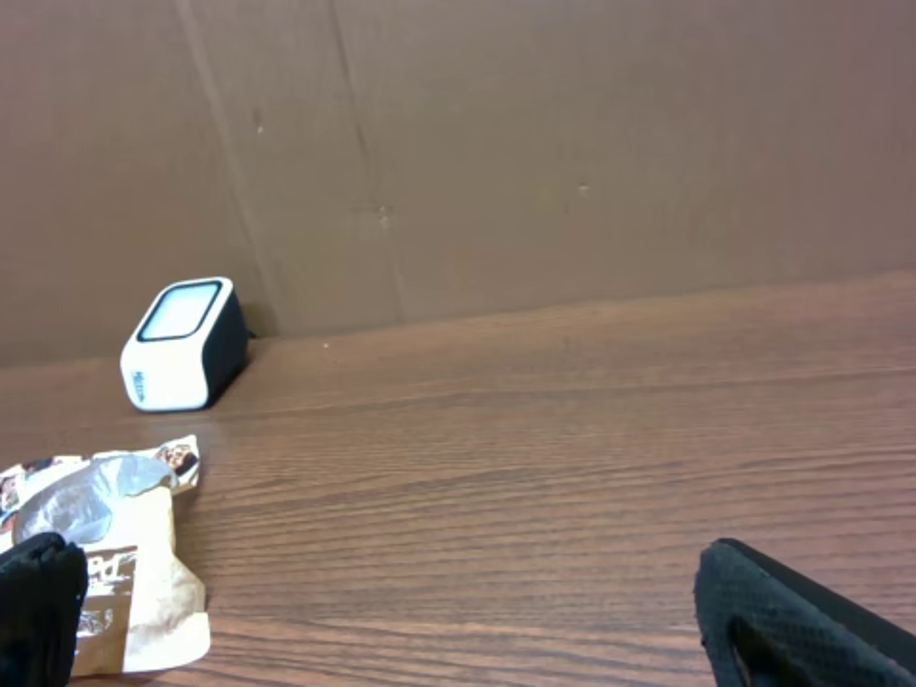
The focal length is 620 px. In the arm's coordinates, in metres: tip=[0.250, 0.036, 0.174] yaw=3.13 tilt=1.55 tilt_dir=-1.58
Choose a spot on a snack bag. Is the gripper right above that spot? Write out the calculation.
Snack bag: at (96, 499)
Going straight down, the gripper lands: below the image
Gap right in the image ≈ -0.231 m
Gap up in the image ≈ 0.238 m
Image right, in the arm's axes = (cos(yaw), sin(yaw)) = (cos(3.13), sin(3.13)) = (-1.000, 0.012)
Image up, in the arm's axes = (-sin(yaw), cos(yaw)) = (-0.012, -1.000)
Move = gap right * image right + gap up * image up = -0.231 * (-1.000, 0.012) + 0.238 * (-0.012, -1.000) = (0.228, -0.241) m
New position = tip + move = (0.250, 0.036) + (0.228, -0.241) = (0.478, -0.205) m
Length of the move = sqrt(0.228^2 + (-0.241)^2) = 0.332 m
Lined up (within 0.02 m)? 0.332 >= 0.02, so no
